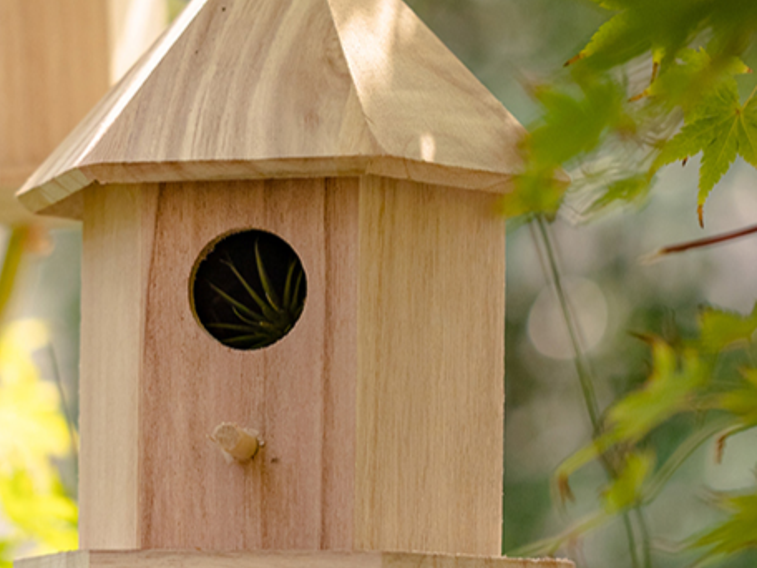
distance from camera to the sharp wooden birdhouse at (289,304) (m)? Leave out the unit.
0.722
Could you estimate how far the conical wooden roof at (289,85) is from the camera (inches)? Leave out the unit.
27.6
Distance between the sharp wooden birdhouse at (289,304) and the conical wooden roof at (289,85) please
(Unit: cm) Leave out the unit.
6.6
